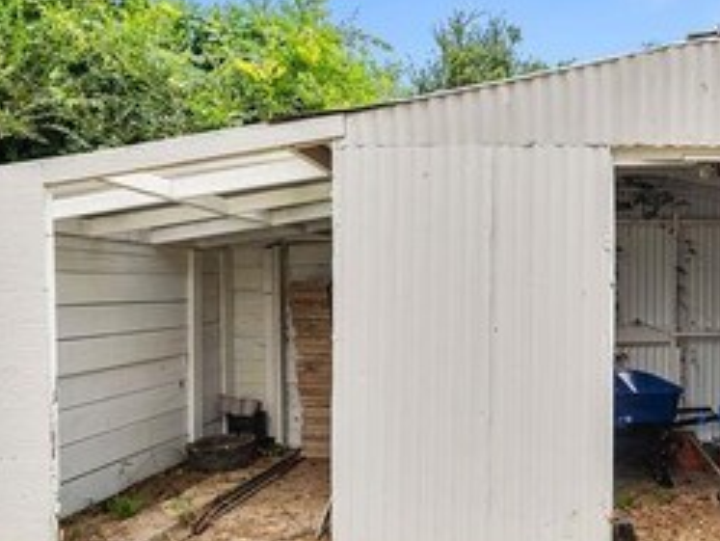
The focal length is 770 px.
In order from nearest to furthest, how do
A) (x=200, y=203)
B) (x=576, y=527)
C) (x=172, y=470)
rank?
(x=576, y=527), (x=200, y=203), (x=172, y=470)

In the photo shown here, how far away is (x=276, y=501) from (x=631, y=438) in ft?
10.4

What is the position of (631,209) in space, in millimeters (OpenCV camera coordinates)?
(3174, -713, 8547)

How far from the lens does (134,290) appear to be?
723cm

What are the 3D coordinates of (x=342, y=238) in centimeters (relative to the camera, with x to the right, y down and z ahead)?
(-4, -17, 446)

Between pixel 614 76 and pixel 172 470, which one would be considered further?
pixel 172 470

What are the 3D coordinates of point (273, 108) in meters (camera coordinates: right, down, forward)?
(-0.83, -1.79, 9.29)

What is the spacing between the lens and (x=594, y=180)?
4175 millimetres

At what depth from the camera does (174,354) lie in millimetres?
7962

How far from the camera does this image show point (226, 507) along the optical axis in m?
6.44

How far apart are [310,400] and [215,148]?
4.31 metres

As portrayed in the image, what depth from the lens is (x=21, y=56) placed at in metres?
6.87

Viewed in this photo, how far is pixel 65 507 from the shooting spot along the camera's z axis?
6215 millimetres

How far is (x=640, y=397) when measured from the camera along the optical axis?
6335 millimetres

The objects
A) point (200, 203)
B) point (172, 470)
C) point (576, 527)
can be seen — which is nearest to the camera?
point (576, 527)

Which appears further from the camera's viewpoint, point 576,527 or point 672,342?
point 672,342

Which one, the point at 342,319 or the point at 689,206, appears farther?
the point at 689,206

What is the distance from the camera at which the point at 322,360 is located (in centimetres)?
827

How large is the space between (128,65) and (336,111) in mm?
3103

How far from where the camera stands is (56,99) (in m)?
6.53

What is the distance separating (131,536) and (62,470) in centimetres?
77

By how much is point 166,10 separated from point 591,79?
5.54 metres

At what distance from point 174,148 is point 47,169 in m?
0.74
